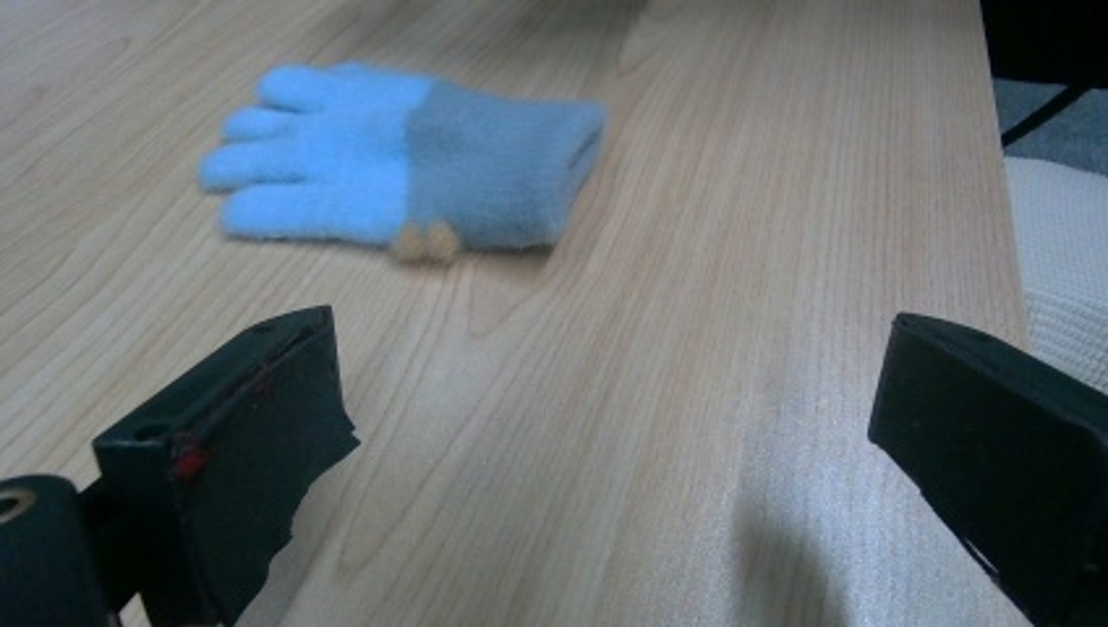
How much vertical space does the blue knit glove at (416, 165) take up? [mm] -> ~18 mm.
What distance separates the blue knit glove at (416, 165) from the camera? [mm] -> ~167 mm.
